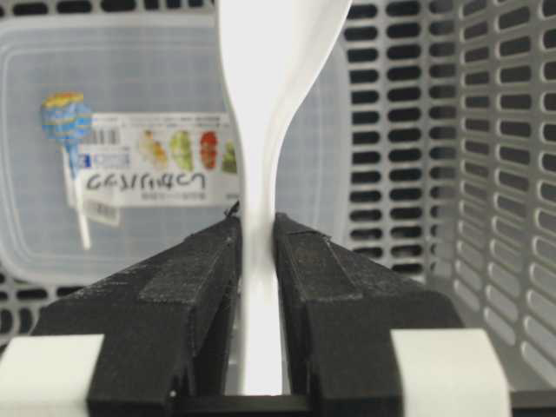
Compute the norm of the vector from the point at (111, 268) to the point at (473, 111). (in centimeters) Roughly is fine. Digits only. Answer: 25
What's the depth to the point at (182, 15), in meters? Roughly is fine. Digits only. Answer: 0.30
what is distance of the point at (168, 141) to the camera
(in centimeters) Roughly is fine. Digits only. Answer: 31
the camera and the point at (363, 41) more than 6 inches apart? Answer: yes
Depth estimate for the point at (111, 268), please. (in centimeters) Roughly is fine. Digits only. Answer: 33
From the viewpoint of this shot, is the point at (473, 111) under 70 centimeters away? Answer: yes
